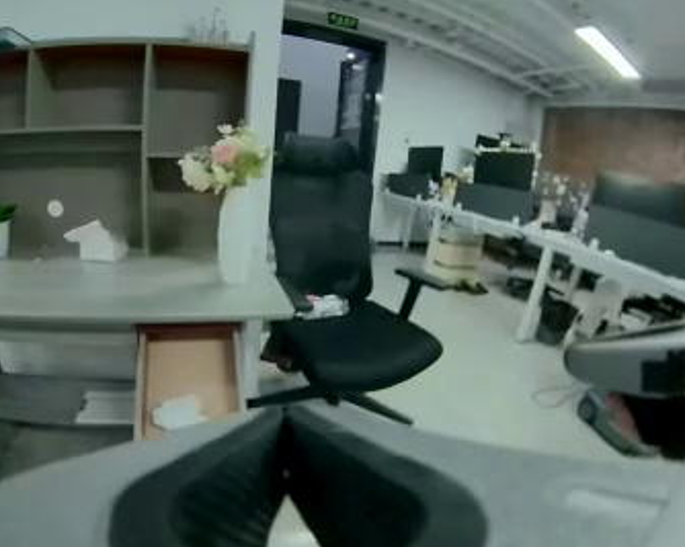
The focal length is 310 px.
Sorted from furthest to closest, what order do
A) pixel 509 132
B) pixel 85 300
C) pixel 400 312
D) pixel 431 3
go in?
1. pixel 509 132
2. pixel 431 3
3. pixel 400 312
4. pixel 85 300

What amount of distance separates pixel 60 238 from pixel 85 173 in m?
0.216

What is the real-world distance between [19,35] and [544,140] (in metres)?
5.909

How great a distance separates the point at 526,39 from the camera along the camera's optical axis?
8.751ft

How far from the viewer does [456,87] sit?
144.97 inches

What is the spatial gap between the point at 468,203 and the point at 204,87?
7.679 ft

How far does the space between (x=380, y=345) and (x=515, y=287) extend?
273.7 cm

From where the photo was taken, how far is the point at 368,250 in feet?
4.358

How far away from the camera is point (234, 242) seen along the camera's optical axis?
601 mm

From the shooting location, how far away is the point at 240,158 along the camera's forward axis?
0.509 metres

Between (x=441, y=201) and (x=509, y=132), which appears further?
(x=509, y=132)

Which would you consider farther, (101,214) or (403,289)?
(403,289)

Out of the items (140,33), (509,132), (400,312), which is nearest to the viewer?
(140,33)

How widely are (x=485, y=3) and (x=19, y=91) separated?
352.6 centimetres

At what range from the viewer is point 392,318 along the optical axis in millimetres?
1207

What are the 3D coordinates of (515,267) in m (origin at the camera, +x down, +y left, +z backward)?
(-0.060, -2.269, -3.952)

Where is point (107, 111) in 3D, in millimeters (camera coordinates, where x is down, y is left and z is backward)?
(-438, 609, -606)

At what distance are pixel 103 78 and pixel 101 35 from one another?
12.2 cm

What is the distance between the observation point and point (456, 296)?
276.2cm

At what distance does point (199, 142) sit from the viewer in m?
0.742

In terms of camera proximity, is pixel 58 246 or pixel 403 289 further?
pixel 403 289

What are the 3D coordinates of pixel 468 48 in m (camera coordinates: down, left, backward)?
(-2.710, -1.675, -3.268)

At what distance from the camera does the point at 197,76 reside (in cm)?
67.8
